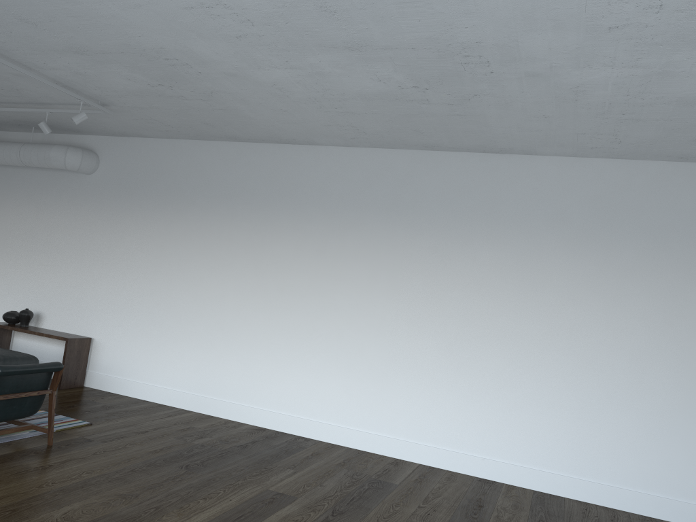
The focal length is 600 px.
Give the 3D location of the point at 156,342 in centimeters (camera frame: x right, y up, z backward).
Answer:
(-232, -99, -731)

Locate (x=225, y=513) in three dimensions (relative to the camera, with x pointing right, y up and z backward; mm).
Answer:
(-828, -1714, -4091)

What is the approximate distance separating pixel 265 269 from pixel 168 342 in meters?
1.54

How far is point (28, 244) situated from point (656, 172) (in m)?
7.68

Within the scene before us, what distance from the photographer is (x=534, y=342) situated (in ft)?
19.2

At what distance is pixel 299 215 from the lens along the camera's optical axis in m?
6.84

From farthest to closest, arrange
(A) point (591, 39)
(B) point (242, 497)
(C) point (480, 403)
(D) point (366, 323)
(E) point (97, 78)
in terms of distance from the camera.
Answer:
(D) point (366, 323), (C) point (480, 403), (E) point (97, 78), (B) point (242, 497), (A) point (591, 39)

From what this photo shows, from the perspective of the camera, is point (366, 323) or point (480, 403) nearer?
point (480, 403)

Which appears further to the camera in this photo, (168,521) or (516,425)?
(516,425)

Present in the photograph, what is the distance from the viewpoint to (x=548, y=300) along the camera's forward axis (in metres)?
5.84

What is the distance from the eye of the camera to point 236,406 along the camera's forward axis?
6847mm

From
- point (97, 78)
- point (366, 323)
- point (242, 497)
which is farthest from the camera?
point (366, 323)

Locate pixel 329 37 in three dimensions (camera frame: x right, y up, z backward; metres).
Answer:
(-0.12, 1.46, -3.92)

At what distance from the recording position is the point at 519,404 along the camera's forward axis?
5.83m

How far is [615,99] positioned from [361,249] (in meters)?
3.03

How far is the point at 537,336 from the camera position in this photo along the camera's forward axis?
5.84 m

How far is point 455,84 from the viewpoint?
444 centimetres

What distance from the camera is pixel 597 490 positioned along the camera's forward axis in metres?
5.51

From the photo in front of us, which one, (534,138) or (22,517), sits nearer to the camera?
(22,517)

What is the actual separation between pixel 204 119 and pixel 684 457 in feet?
18.5

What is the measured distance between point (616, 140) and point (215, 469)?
441 cm

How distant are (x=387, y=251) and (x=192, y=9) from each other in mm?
3342

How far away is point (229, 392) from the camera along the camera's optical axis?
6907 millimetres
